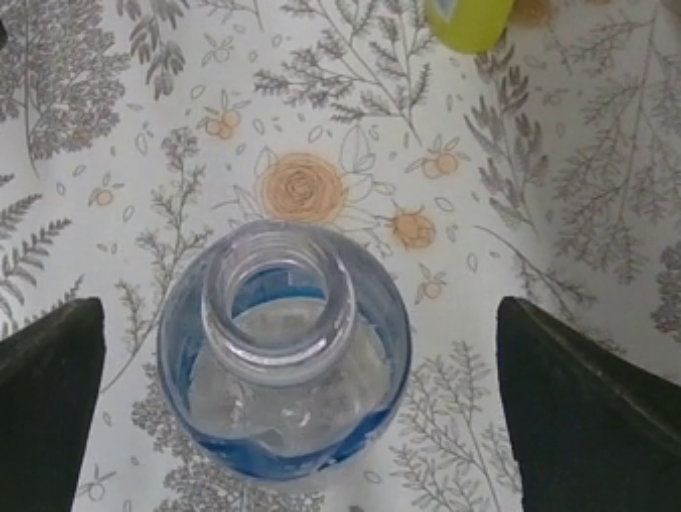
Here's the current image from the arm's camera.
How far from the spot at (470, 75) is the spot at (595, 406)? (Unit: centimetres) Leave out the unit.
32.3
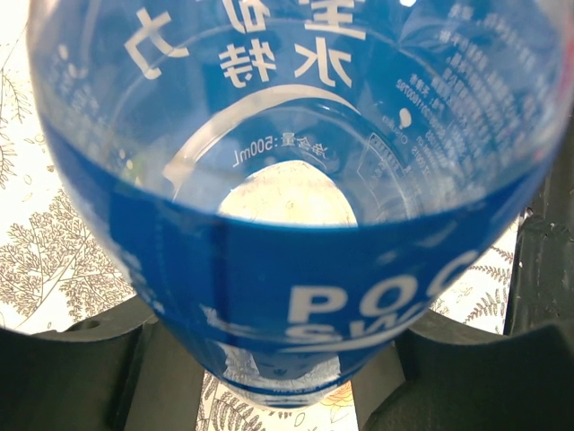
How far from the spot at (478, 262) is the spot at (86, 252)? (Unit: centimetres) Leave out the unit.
28.1
